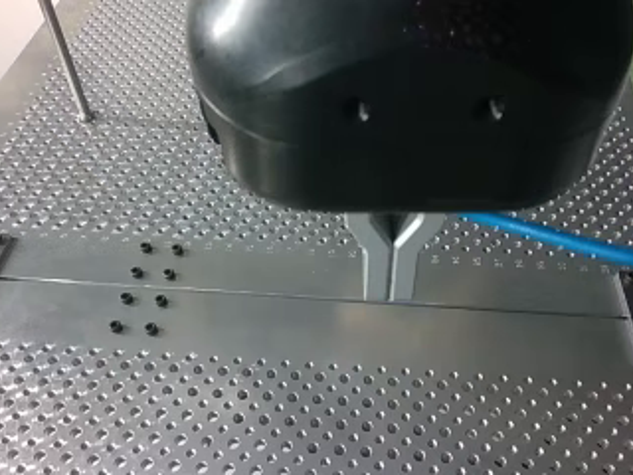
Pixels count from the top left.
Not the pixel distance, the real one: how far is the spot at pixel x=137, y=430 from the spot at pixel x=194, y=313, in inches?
4.4 in

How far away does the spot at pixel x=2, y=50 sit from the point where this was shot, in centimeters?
178.7 cm

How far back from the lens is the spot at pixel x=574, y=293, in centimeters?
54.1 cm

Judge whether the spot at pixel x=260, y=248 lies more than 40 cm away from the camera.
Yes

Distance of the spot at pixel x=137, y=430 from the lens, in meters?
0.461 m

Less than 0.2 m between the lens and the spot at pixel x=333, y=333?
No

